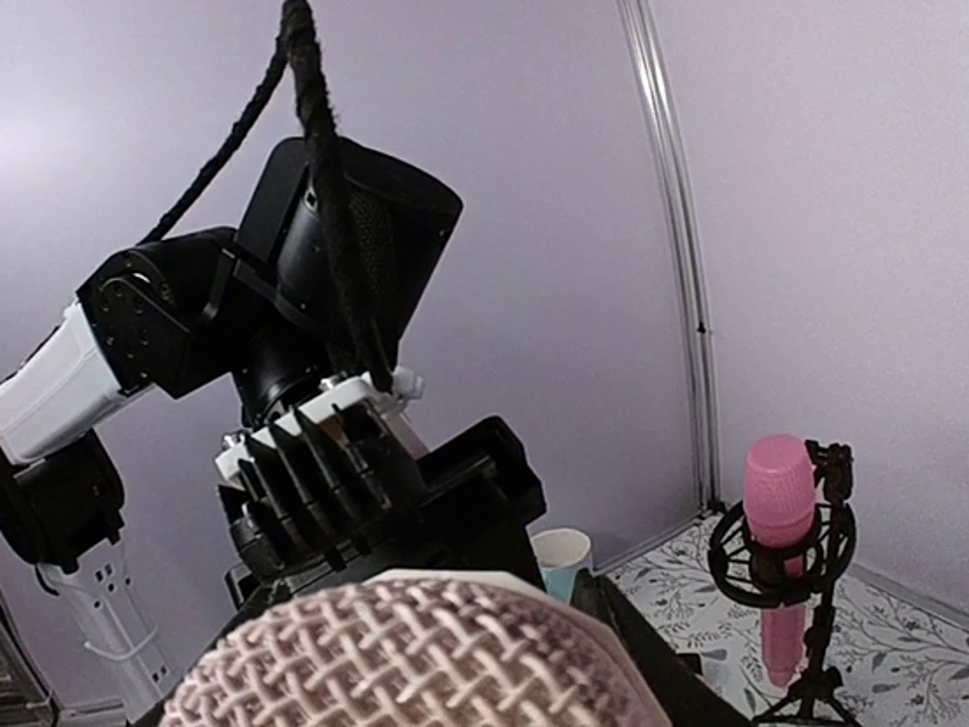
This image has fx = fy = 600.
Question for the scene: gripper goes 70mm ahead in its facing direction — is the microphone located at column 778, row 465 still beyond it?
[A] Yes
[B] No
A
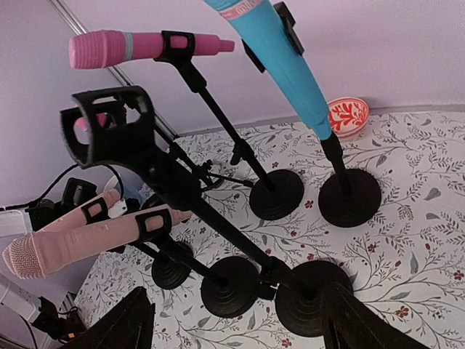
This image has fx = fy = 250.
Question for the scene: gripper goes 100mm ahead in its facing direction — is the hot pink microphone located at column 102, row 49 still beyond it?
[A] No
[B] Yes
B
